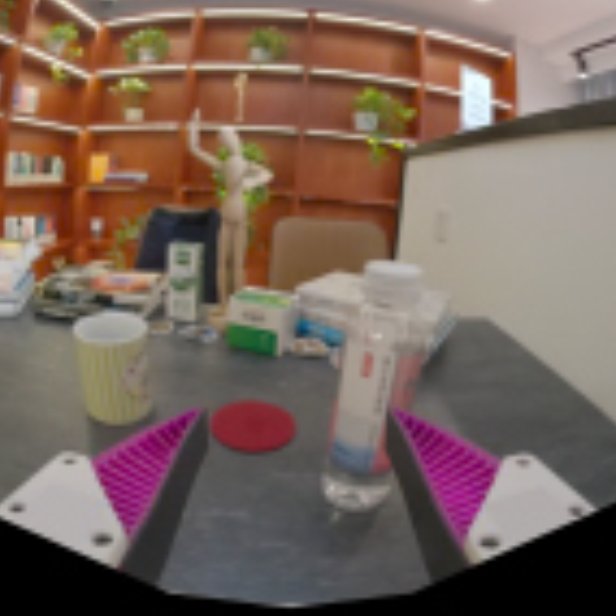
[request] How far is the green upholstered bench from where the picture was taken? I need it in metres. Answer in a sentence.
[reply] I don't see the green upholstered bench anywhere in the frame.
[request] Compute the depth of the spot at pixel (401, 41) in camera coordinates. I need it in metres. Answer in a sentence.
[reply] The camera is 2.20 m from the spot at pixel (401, 41).
[request] Can you see a red disc?
[reply] Yes.
[request] Between the spot at pixel (431, 15) and the spot at pixel (522, 58), how far is it? I need it in metres. Tell me briefly.
[reply] About 0.77 m.
